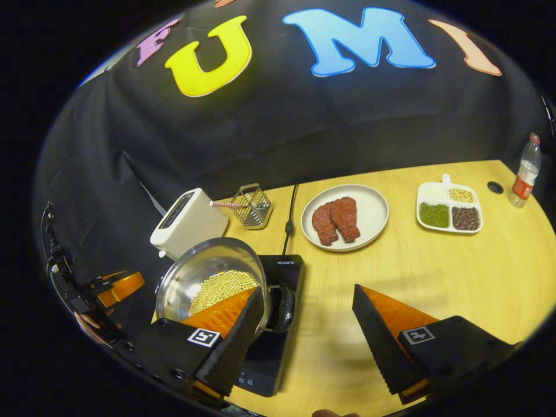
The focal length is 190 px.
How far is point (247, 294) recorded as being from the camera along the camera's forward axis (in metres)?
0.129

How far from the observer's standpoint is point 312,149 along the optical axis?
0.525 metres

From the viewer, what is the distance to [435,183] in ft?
1.104

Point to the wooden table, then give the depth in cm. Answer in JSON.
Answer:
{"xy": [456, 278], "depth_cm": 18.1}

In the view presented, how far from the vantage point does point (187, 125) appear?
0.545 meters

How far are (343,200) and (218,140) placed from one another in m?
0.456

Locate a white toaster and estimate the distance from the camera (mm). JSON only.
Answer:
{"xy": [187, 222], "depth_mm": 457}

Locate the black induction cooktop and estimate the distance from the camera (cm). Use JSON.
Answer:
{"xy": [277, 341], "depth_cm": 20.8}

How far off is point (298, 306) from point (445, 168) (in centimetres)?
58.1

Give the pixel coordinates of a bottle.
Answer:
(522,172)

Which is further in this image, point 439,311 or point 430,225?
point 430,225

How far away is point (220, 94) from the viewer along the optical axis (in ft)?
1.447

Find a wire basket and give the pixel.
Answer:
[253, 207]

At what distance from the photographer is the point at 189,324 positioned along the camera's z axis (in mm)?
82

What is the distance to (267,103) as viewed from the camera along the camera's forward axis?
1.463ft

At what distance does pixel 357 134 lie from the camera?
0.449m

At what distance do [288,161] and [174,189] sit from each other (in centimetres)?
52.8

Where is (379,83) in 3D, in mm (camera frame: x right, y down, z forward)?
(238, -370, 318)

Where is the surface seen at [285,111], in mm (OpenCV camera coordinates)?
(11, -308, 456)

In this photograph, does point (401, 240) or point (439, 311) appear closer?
point (439, 311)

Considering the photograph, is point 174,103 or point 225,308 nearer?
point 225,308

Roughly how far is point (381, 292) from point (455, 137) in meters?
0.533

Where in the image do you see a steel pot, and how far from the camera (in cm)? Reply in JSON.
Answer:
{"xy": [190, 272], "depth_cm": 34.7}
